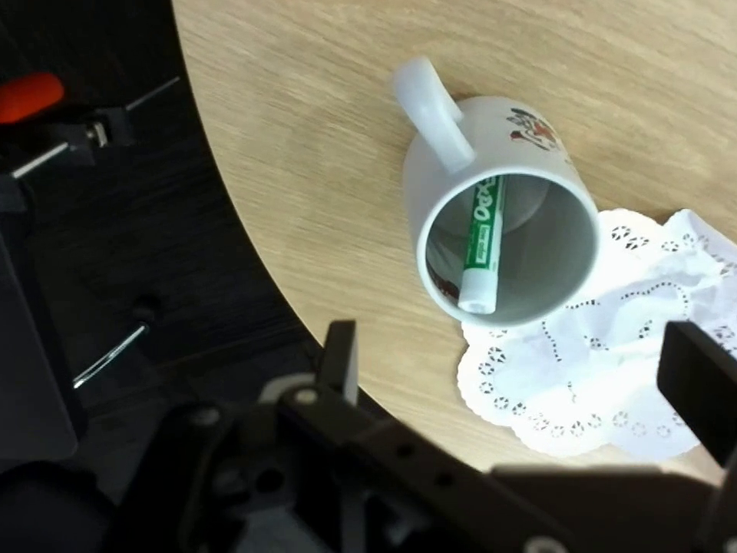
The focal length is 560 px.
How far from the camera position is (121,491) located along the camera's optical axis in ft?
5.661

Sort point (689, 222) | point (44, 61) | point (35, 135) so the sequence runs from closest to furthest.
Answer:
point (35, 135), point (689, 222), point (44, 61)

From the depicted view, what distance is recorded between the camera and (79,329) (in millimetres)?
1397

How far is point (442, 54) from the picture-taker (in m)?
0.307

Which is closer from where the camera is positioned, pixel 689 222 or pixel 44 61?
pixel 689 222

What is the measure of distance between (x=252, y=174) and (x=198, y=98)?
0.052 metres

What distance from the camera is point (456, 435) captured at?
46.6 centimetres

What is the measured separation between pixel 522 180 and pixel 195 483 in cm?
28.7

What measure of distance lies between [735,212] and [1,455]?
1.616 ft

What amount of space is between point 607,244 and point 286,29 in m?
0.230

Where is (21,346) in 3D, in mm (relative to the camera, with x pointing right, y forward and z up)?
(-192, 324, -39)

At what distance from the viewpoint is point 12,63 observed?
1.082 metres

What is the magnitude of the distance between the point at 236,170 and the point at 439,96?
6.22 inches

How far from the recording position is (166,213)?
1.212 meters

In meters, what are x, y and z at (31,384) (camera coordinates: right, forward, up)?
(-0.195, 0.338, -0.063)

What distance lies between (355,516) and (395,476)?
1.9 centimetres

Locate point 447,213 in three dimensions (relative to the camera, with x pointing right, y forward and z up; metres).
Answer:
(0.049, 0.345, 0.039)

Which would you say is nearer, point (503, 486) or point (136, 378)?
point (503, 486)

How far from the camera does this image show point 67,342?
1422mm

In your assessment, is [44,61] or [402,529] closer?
[402,529]

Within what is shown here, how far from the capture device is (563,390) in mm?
406

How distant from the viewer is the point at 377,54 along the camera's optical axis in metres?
0.309

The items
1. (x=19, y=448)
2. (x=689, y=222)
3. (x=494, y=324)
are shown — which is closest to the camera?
(x=494, y=324)
